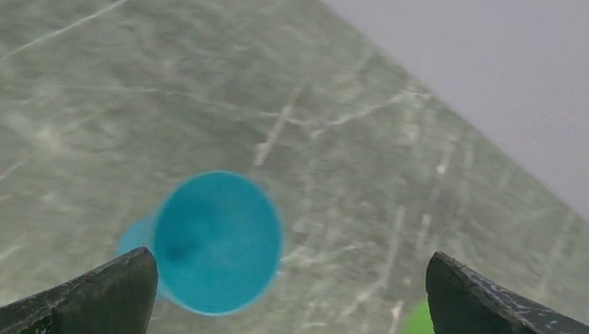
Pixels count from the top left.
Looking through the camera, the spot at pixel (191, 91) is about 46 centimetres away.
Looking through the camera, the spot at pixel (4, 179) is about 37 centimetres away.
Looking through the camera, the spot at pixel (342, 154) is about 53 centimetres away.
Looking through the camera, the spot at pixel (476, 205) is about 62 centimetres away.
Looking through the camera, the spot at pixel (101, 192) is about 40 centimetres away.
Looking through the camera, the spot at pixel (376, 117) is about 57 centimetres away.
